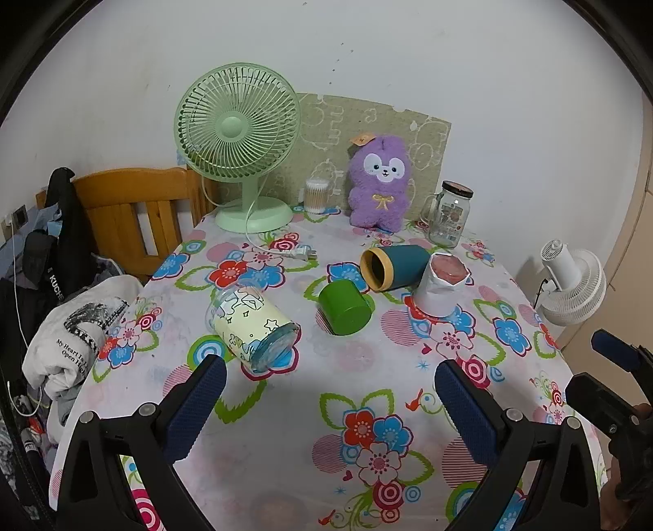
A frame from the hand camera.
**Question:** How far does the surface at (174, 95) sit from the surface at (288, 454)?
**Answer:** roughly 30in

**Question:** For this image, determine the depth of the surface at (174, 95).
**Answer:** roughly 16in

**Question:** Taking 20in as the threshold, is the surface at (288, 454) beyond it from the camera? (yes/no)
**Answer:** no

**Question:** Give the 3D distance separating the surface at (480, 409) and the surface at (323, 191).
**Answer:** roughly 22in

